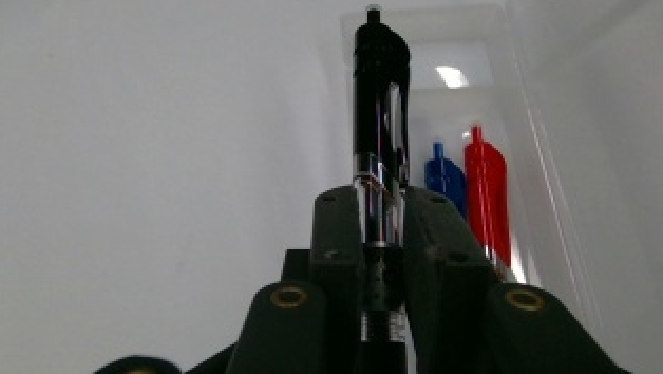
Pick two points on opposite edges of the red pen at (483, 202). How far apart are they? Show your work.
Physical size ≈ 1.5 cm
Edges: (466, 203), (504, 201)
Size in the image = √((504 - 466)² + (203 - 201)²) = 38 px
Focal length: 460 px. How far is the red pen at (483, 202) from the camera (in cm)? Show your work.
Distance from the camera = focal length · physical size / size in the image = 460 · 1.5 / 38 = 18.2 cm
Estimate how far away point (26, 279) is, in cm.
17.9
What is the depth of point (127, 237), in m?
0.185
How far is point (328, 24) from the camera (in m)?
0.225
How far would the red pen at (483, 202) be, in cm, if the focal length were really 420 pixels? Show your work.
Distance from the camera = focal length · physical size / size in the image = 420 · 1.5 / 38 = 16.6 cm
